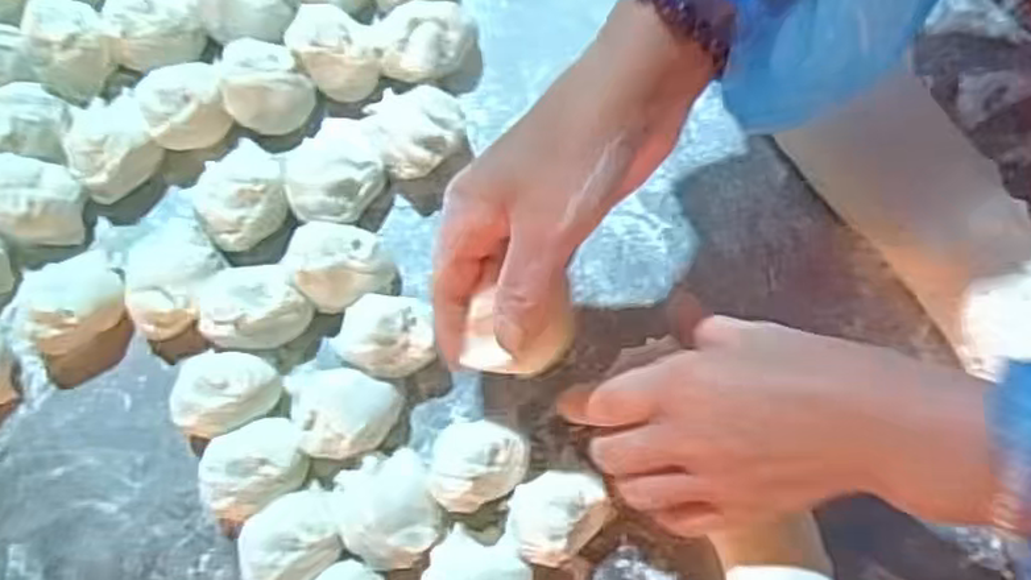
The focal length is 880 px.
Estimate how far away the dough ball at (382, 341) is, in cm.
44.7
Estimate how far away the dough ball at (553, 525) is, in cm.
42.6
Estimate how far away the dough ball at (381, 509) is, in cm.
43.0
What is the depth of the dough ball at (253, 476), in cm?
43.4
